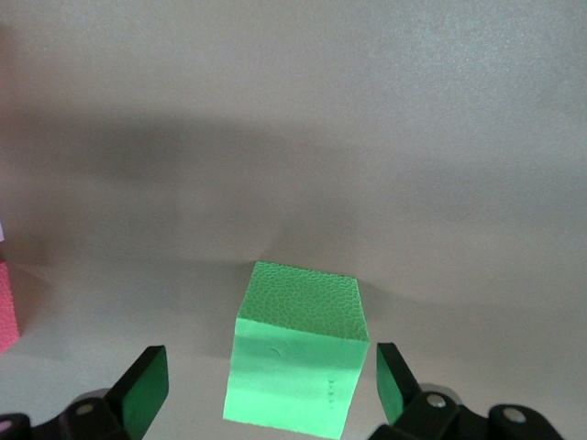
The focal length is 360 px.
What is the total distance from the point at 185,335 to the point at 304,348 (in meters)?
0.107

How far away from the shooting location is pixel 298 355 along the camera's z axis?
0.157 meters

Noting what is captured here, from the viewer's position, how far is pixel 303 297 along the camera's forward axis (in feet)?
0.588

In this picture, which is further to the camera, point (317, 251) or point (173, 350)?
point (173, 350)

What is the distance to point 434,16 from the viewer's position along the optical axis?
6.44 inches

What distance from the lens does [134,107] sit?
18.4cm

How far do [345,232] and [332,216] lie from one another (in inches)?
0.46

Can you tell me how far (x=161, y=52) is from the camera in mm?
175

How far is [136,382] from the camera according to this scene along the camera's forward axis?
4.68 inches

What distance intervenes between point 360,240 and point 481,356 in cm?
11.1

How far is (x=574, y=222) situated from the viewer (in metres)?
0.191

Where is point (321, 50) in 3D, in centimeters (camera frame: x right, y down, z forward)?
(1.2, -8.3, 17.1)

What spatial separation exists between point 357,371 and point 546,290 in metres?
0.131

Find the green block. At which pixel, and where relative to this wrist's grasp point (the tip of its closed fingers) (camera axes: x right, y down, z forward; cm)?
[295,352], offset (1.1, -0.2, -0.7)

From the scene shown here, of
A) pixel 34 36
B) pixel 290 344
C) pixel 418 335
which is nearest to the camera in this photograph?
pixel 290 344

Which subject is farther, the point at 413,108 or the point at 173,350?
the point at 173,350

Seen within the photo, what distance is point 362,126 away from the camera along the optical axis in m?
0.182

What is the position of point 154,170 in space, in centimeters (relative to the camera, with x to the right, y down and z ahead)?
(-7.8, -2.8, 19.5)
